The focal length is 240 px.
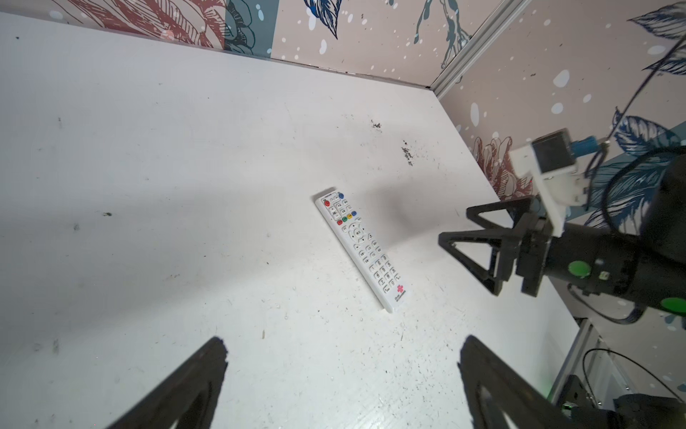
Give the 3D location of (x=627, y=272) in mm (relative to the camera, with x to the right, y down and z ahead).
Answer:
(249, 51, 209)

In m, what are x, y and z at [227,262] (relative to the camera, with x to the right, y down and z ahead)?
(-0.129, 0.057, 0.272)

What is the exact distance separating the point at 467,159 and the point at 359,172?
0.400 meters

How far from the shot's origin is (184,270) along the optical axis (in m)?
0.250

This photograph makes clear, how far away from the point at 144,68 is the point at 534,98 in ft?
2.684

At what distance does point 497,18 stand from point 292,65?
0.572 m

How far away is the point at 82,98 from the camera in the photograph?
10.84 inches

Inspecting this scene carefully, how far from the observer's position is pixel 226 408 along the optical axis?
220 mm

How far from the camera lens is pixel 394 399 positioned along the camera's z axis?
0.294 meters

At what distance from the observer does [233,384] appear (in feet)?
0.751

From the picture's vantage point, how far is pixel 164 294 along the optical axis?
234 mm

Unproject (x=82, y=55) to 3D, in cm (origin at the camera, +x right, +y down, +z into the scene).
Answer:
(-31.9, -17.7, 29.6)

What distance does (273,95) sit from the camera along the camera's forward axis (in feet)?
1.393

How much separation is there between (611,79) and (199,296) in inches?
32.74

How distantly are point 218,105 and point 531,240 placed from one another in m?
0.425

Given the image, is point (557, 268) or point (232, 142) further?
point (232, 142)

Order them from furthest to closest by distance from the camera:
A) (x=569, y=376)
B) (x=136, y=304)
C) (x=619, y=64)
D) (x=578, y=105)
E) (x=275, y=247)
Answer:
(x=578, y=105) > (x=619, y=64) > (x=569, y=376) > (x=275, y=247) > (x=136, y=304)

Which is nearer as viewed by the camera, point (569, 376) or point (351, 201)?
point (351, 201)

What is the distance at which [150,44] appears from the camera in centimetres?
34.9

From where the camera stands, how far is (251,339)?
252 mm

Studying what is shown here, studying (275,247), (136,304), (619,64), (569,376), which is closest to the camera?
(136,304)

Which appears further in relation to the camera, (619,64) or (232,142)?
(619,64)

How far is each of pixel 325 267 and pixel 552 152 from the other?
0.891 feet
